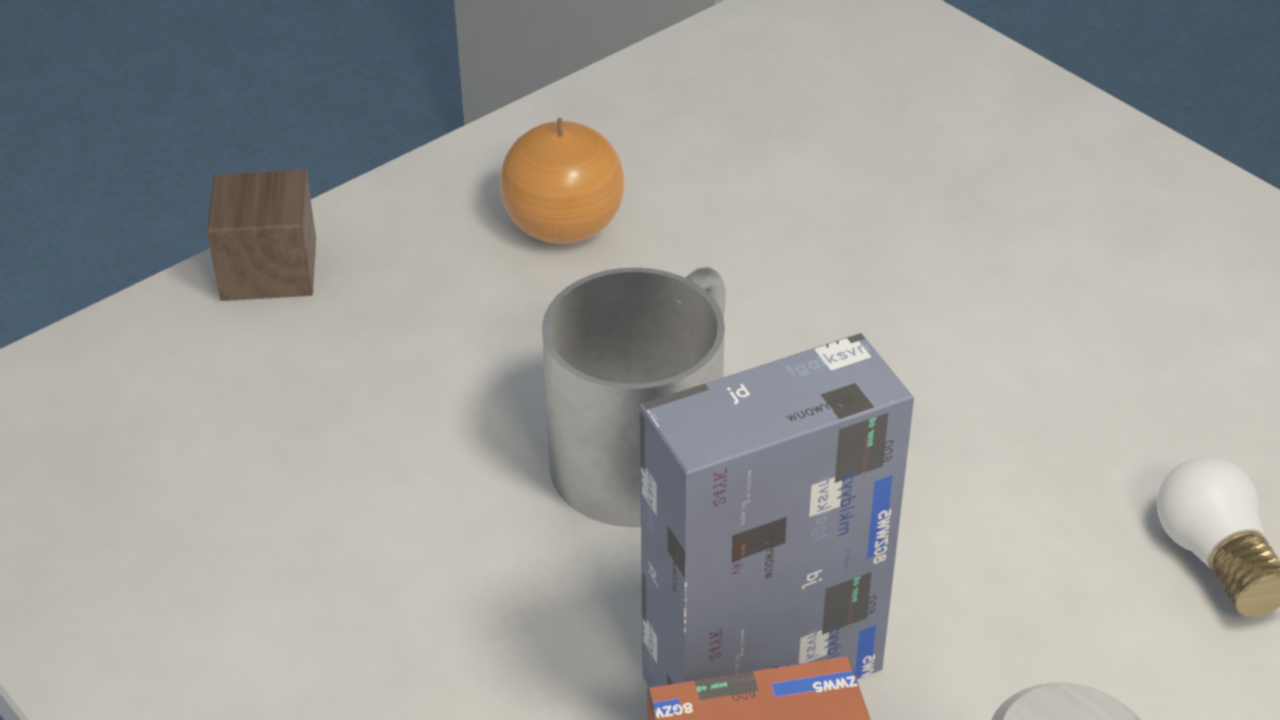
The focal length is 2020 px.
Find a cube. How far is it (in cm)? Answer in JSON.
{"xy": [262, 235], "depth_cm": 96.5}
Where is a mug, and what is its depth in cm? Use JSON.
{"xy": [628, 348], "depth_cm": 90.7}
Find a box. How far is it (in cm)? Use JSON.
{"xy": [772, 515], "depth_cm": 72.3}
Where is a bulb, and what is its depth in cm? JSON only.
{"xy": [1222, 529], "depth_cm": 83.1}
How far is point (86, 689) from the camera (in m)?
0.815
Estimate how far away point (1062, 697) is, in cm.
64.1
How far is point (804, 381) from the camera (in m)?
0.721
